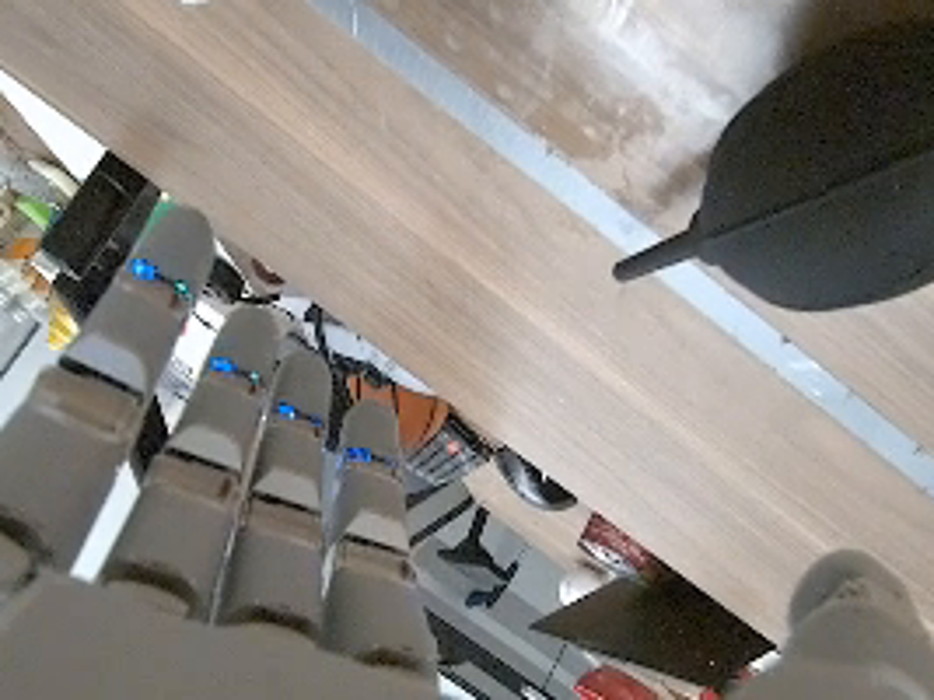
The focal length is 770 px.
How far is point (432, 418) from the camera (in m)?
0.826
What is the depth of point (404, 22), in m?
0.247
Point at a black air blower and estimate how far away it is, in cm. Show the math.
Location: (911, 134)
Endpoints: (794, 72), (932, 279)
Size in pixels = √((932 − 794)² + (279 − 72)²) = 249 px
True size ≈ 4.7 cm
Depth = focal length × true size / size in pixels = 770 × 4.7 / 249 = 14.5 cm
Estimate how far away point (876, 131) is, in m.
0.142
